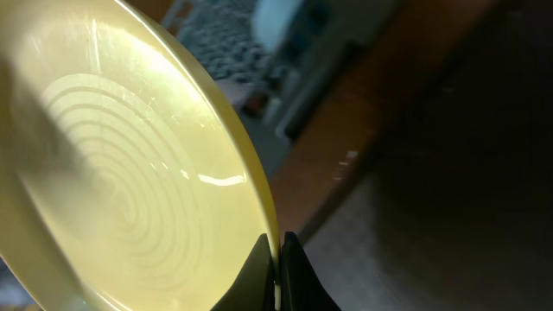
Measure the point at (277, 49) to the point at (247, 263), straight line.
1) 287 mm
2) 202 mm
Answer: 1) 287 mm
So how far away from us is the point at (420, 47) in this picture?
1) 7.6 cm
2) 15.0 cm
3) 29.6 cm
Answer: 3) 29.6 cm
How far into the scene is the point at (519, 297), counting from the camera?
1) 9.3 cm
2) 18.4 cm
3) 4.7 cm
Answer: 2) 18.4 cm
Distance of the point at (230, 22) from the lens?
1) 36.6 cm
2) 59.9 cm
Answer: 2) 59.9 cm
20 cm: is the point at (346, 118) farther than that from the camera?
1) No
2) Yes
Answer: 2) Yes
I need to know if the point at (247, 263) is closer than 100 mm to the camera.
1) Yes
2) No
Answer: 1) Yes
